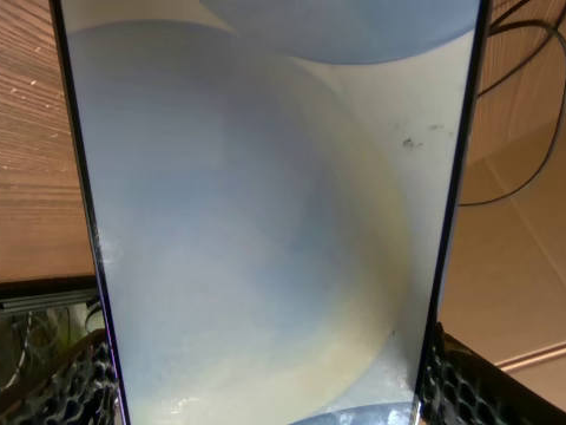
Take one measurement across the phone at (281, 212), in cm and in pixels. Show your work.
True span ≈ 7.5 cm
Opposite edges: (86, 212), (454, 212)
Span in pixels = 454 − 86 = 368 px
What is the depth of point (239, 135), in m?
0.073
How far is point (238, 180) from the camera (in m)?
0.076
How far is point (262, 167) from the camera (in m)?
0.075
